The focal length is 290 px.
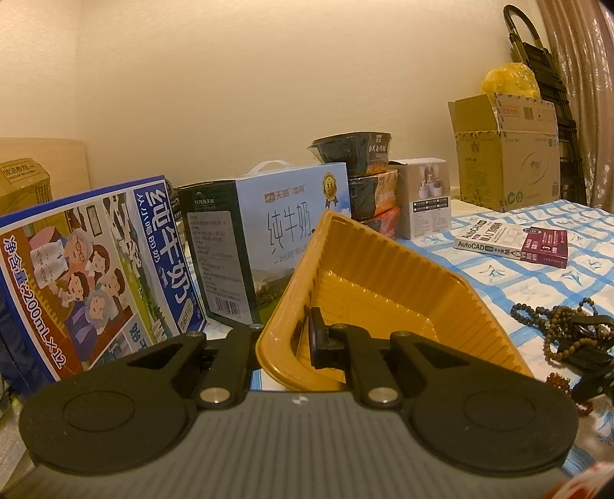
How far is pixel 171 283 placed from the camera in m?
0.31

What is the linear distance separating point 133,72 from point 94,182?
532mm

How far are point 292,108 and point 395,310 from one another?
100.7cm

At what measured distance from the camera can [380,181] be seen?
0.55 metres

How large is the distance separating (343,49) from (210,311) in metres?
1.18

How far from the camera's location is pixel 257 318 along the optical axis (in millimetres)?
342

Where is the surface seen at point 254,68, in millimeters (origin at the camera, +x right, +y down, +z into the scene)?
(-214, -747, 998)

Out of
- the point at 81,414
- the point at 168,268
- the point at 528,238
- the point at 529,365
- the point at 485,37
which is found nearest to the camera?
the point at 81,414

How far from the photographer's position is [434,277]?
0.33 m

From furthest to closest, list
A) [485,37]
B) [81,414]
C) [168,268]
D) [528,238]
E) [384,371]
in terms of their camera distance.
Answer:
[485,37] → [528,238] → [168,268] → [384,371] → [81,414]

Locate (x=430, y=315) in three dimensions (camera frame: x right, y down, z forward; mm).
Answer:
(157, 84, 334)

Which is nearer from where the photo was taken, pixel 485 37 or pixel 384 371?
pixel 384 371

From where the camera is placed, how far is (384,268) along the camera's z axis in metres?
0.33

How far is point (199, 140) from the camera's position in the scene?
1.06 meters

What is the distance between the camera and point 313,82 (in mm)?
1050

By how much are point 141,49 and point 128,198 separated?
1189 millimetres

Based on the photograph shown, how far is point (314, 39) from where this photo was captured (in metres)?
0.99

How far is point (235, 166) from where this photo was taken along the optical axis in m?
1.11

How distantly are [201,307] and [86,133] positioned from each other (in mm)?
1173

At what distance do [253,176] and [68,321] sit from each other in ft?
0.80

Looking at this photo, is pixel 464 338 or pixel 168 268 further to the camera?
pixel 168 268

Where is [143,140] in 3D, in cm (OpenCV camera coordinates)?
(-69.8, -46.3, 101.5)

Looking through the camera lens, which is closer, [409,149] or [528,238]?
[528,238]
